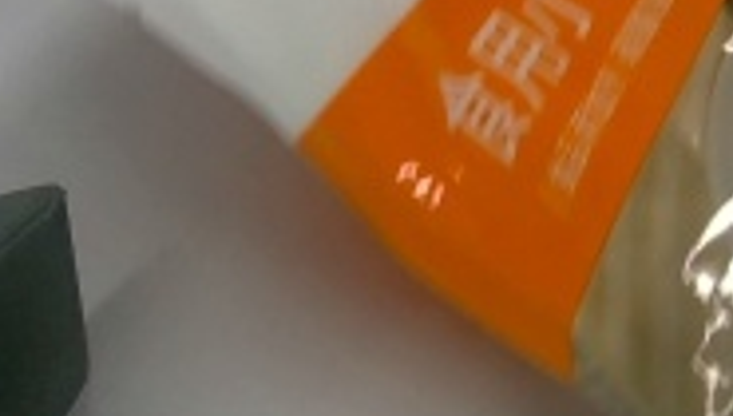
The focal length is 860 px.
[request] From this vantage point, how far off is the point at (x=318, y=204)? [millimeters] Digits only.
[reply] 119
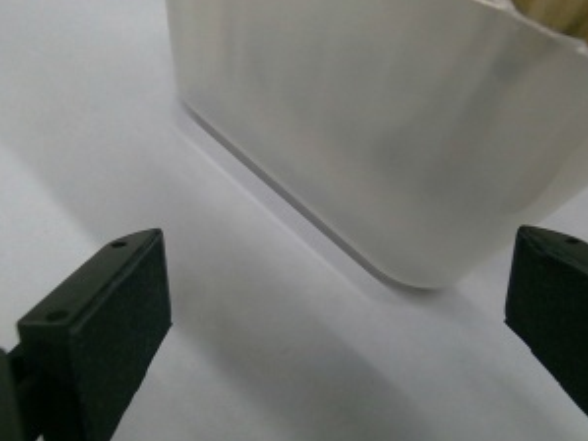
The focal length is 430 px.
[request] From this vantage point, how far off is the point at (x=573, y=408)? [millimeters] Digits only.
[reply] 131
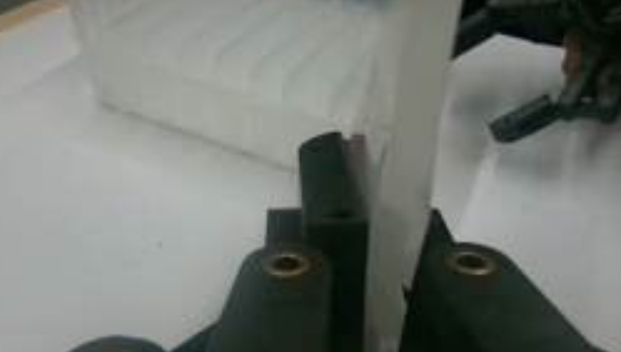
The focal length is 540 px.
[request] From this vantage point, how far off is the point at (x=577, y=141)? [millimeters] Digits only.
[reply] 393
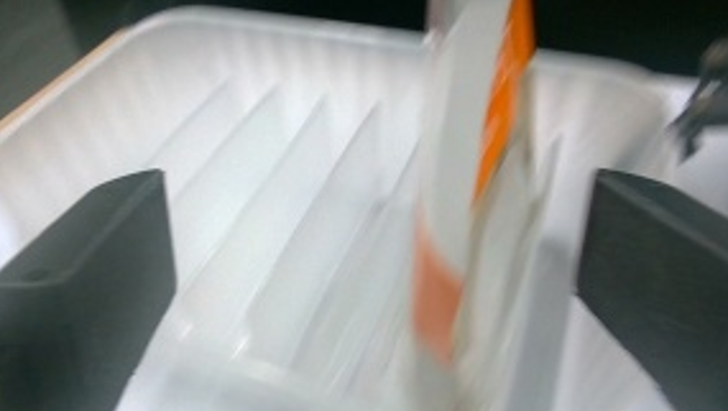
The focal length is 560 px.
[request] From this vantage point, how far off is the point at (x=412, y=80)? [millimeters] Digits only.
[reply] 253
